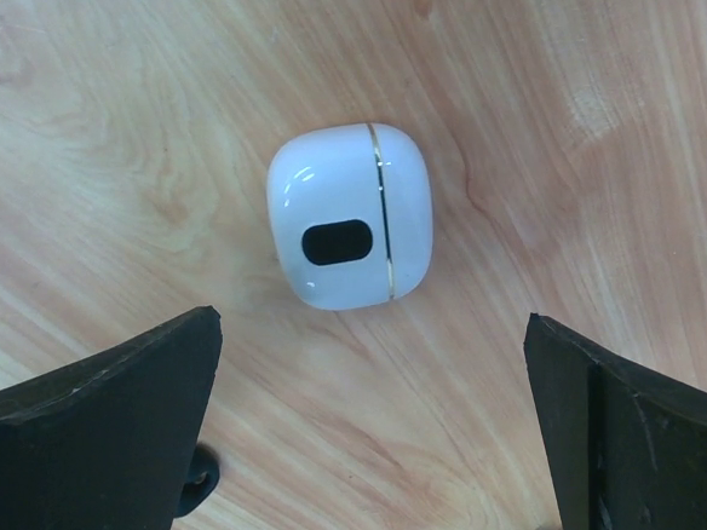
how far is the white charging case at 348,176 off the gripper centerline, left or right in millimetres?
left by 5mm
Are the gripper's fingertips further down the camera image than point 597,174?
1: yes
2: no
1
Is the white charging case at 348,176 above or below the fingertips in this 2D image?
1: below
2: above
2
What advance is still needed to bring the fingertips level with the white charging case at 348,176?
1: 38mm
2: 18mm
2
